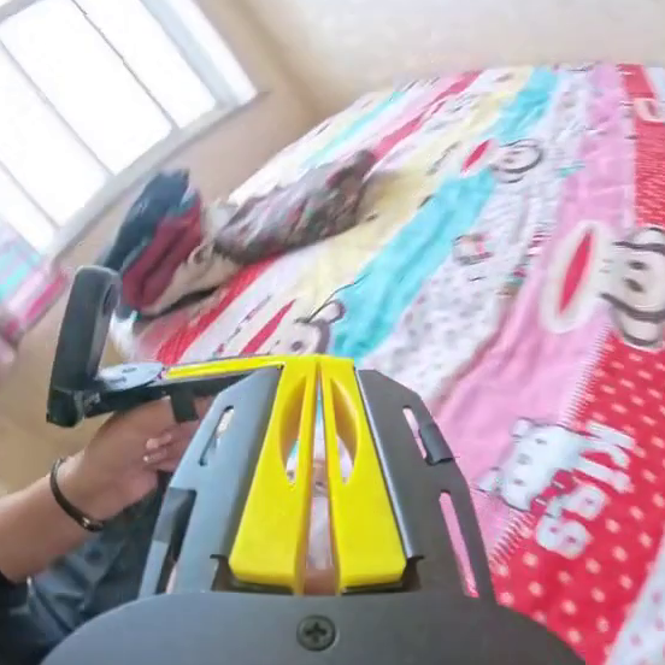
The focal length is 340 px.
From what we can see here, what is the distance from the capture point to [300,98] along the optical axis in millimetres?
1793

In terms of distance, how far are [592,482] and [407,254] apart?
0.37 m

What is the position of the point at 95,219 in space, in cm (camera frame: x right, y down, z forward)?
(-104.6, -53.5, 125.1)

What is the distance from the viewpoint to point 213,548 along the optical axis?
55 millimetres

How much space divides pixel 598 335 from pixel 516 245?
0.19 metres

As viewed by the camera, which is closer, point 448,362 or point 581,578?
point 581,578

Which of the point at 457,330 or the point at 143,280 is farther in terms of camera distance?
the point at 143,280

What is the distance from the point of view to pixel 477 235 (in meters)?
0.46

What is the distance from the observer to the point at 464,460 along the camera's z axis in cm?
24.5

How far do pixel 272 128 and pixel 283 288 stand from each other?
5.279ft

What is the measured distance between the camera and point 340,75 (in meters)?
1.58

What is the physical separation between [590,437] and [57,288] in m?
1.65

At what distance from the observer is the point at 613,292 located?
289mm

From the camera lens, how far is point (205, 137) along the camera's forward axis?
1.49 meters

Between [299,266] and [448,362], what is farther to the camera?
[299,266]

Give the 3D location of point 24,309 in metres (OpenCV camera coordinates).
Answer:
(-1.207, -0.132, 0.992)

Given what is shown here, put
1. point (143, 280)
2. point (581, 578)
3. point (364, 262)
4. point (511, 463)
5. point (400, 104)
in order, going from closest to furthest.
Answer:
point (581, 578)
point (511, 463)
point (364, 262)
point (143, 280)
point (400, 104)

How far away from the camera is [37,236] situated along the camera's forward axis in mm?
1192

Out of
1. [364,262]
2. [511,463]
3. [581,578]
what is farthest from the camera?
[364,262]

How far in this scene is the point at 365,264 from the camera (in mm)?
500

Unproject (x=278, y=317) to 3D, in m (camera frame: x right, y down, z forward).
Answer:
(-0.080, -0.023, 0.497)

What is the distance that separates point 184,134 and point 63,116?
2.105ft

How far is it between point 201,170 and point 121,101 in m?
0.62
